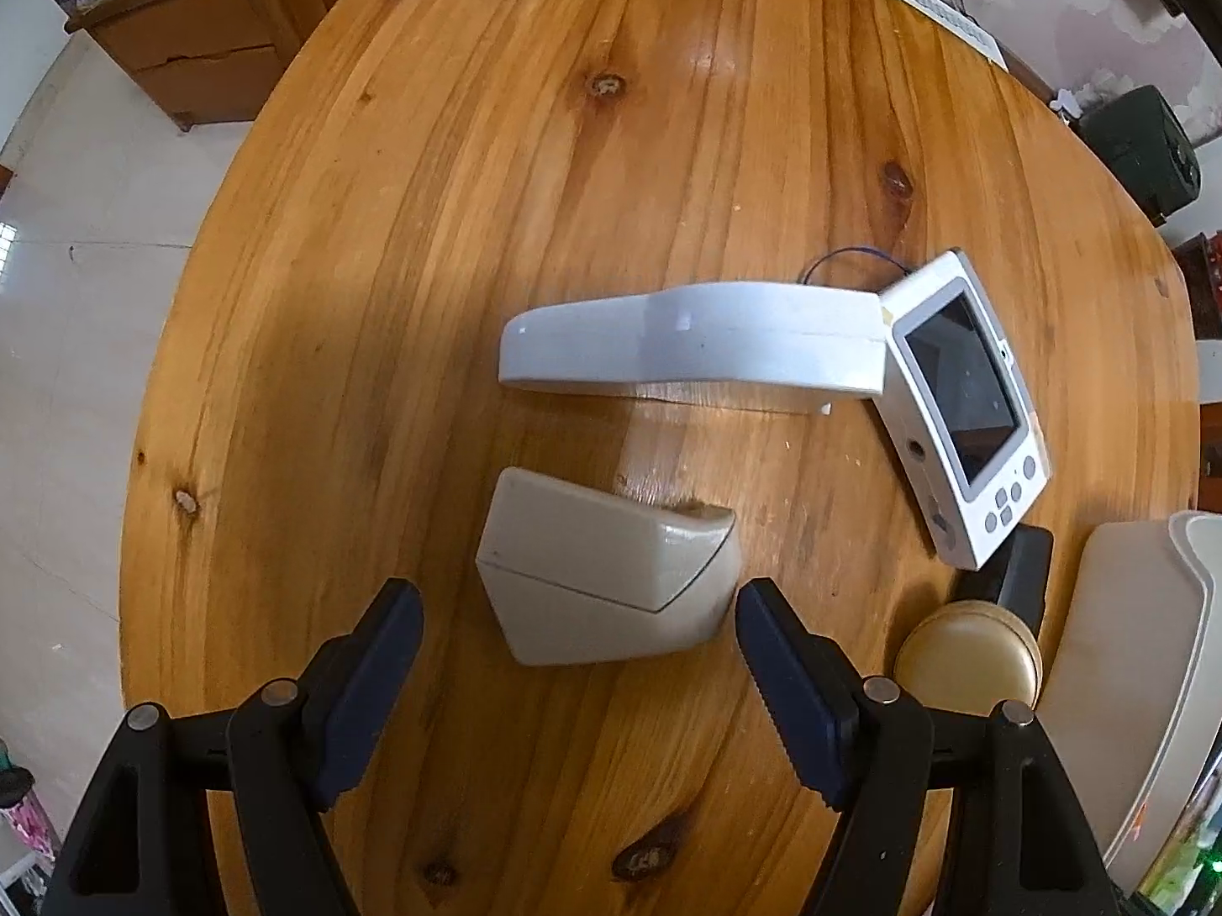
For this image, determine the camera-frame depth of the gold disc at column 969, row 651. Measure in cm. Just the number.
11.1
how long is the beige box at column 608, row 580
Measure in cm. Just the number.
5.9
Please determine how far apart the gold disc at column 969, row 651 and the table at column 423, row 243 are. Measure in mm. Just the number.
200
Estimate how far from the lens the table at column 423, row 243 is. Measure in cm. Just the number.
13.6
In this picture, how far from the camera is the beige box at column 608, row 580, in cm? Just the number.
11.2
